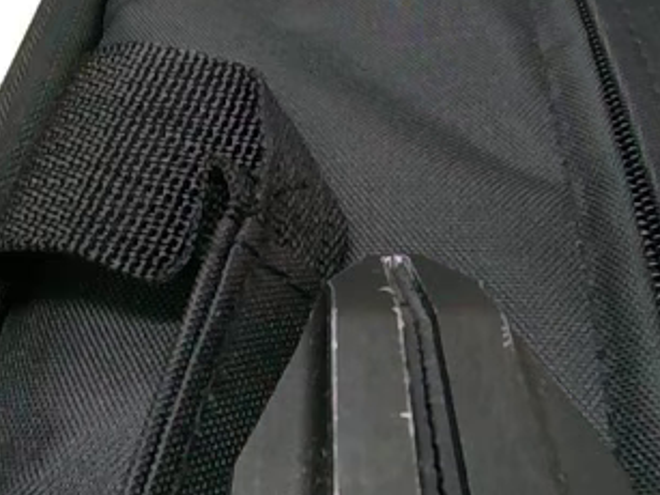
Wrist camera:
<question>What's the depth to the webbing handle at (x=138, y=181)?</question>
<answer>It's 9.8cm away.</answer>
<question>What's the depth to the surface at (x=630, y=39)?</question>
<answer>It's 13.6cm away.</answer>
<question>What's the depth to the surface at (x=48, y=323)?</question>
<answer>It's 9.8cm away.</answer>
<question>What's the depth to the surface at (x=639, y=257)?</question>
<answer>It's 10.2cm away.</answer>
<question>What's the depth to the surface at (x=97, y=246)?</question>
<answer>It's 9.4cm away.</answer>
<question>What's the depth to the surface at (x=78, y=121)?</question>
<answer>It's 10.7cm away.</answer>
